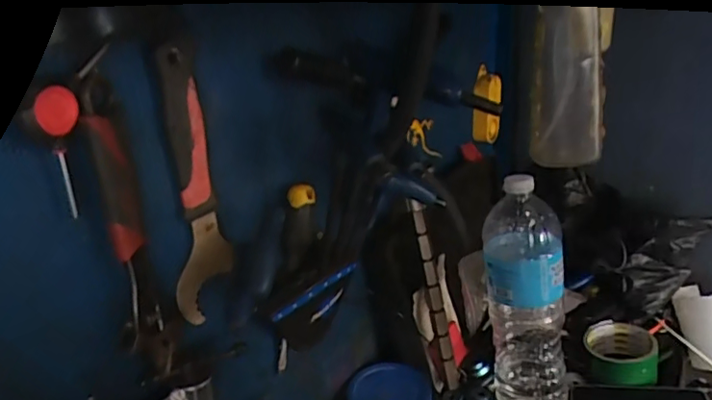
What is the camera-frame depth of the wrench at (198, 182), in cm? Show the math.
Opposite edges: (177, 46), (201, 325)
Actual size across the line of sight: about 23.6 cm
Size in pixels = sqrt((201 - 177)^2 + (325 - 46)^2) = 280 px
Focal length: about 560 px
Distance = focal length * actual size / size in pixels = 560 * 23.6 / 280 = 47.2 cm
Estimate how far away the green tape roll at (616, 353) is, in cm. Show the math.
Opposite edges: (583, 343), (658, 343)
Actual size across the line of sight: about 10.0 cm
Size in pixels = 658 - 583 = 75 px
Distance = focal length * actual size / size in pixels = 560 * 10.0 / 75 = 74.7 cm
